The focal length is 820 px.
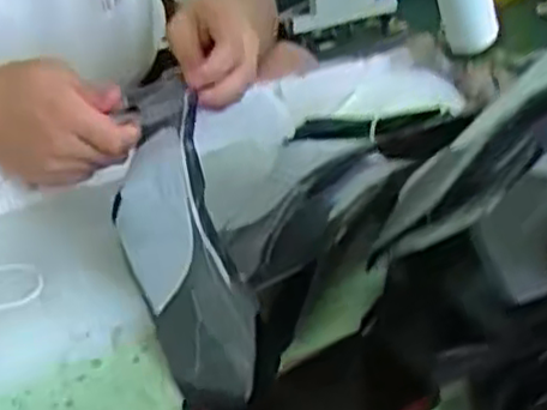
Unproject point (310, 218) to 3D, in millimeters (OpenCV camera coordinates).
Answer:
(25, 10, 564)

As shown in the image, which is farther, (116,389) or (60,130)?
(60,130)

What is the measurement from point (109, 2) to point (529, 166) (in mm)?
634

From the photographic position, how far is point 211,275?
1.639 feet

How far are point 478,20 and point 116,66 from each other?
507 millimetres

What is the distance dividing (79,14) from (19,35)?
87 mm

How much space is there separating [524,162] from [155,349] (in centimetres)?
25.3

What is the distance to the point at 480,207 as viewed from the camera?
0.454m

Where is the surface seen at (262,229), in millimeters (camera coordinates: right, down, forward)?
(-8, 17, 561)

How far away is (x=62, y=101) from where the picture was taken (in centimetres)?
58.3

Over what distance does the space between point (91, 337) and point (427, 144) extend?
27.7 cm

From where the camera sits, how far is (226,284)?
0.491 metres

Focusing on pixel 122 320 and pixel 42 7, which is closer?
pixel 122 320

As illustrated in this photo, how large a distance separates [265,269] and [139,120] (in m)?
0.164

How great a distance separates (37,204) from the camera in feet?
2.135

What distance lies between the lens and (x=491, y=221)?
43.2 cm

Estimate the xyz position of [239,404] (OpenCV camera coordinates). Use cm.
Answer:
(-1.9, 11.1, 44.3)

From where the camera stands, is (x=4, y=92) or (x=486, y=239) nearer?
(x=486, y=239)

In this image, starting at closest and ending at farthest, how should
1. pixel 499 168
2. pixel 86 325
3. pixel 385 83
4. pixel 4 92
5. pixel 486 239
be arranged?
pixel 486 239 < pixel 499 168 < pixel 86 325 < pixel 4 92 < pixel 385 83

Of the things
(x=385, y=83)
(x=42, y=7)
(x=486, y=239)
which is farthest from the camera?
(x=42, y=7)

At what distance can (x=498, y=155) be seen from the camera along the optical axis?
48.8cm

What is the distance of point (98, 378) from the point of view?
19.78 inches

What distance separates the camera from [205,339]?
1.611 ft
